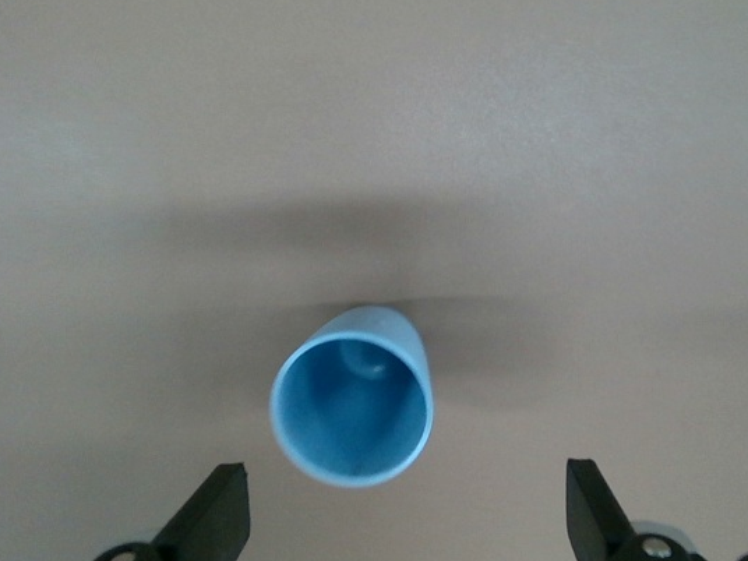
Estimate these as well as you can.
Work out how far left or right the light-blue cup is from the claw. I need it in cm.
Answer: 4.3 cm left.
What is the projected distance from the fingertips to the light-blue cup along the approach direction? I need it in cm.
Answer: Something like 15.9 cm.
